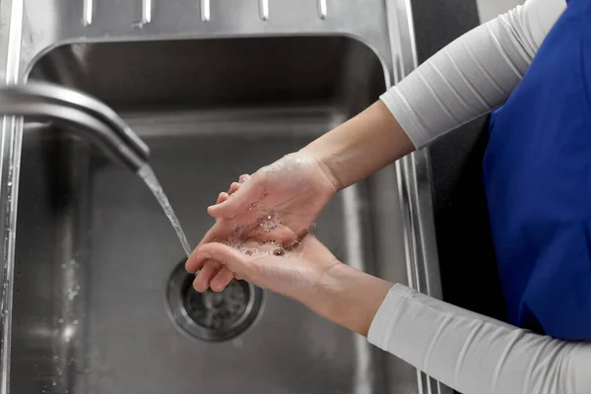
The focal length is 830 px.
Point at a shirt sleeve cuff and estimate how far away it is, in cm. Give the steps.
Pixel: (387, 316)
Edges: (374, 345), (401, 285)
Apparent size = √((401 − 374)² + (345 − 285)²) = 66 px
True size ≈ 7.1 cm
Depth = focal length × true size ÷ apparent size = 830 × 7.1 ÷ 66 = 89.3 cm
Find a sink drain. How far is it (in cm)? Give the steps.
Pixel: (212, 306)
Edges: (166, 299), (256, 314)
Apparent size = √((256 − 166)² + (314 − 299)²) = 91 px
True size ≈ 12.4 cm
Depth = focal length × true size ÷ apparent size = 830 × 12.4 ÷ 91 = 113.1 cm
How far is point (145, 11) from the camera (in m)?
1.092
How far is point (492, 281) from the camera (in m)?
1.024
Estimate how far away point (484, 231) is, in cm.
104.5
